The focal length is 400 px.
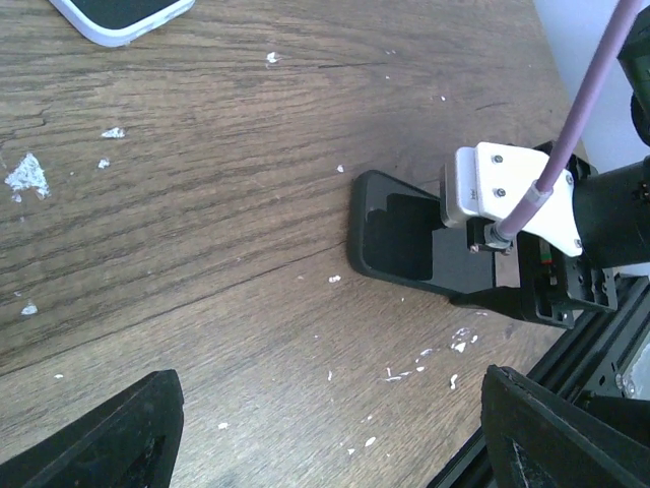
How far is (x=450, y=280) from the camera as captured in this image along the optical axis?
0.31 m

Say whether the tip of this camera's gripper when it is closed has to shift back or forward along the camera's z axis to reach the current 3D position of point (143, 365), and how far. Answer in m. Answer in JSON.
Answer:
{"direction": "forward", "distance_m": 0.090}

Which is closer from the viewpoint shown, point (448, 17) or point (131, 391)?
point (131, 391)

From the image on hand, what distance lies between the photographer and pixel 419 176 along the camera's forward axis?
32.7 cm

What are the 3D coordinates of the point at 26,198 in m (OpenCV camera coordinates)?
(-0.132, -0.021, 0.171)

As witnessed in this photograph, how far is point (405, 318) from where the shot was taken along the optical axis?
0.29m

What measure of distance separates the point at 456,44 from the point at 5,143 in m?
0.39

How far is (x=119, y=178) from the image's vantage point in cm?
19.5

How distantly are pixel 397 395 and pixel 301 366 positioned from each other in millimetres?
80

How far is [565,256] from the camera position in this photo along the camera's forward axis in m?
0.23

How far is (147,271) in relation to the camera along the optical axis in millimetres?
194

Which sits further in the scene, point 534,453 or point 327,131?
point 327,131

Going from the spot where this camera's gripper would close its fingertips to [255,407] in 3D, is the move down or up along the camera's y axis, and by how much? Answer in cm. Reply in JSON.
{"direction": "down", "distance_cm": 5.1}

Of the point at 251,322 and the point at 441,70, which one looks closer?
the point at 251,322

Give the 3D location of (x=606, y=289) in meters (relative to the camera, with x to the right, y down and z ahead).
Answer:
(0.173, 0.026, 0.245)

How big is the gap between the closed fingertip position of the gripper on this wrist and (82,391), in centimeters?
13.3

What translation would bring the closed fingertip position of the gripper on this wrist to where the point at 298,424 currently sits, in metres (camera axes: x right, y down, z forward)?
(-0.018, 0.065, 0.129)

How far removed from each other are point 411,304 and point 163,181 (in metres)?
0.19

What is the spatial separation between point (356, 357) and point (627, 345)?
42.9 centimetres

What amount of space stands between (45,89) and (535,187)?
23.0cm

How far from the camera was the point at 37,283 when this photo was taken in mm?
168

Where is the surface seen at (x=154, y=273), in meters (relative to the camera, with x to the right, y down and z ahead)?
(-0.086, 0.013, 0.196)

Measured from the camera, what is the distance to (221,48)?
24.2 centimetres

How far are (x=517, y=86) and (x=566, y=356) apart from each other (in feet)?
1.00

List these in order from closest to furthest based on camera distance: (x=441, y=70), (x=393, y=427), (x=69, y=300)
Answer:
(x=69, y=300) → (x=393, y=427) → (x=441, y=70)

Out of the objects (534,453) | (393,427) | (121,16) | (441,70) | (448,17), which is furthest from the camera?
(448,17)

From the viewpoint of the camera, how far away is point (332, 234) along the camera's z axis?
26.4cm
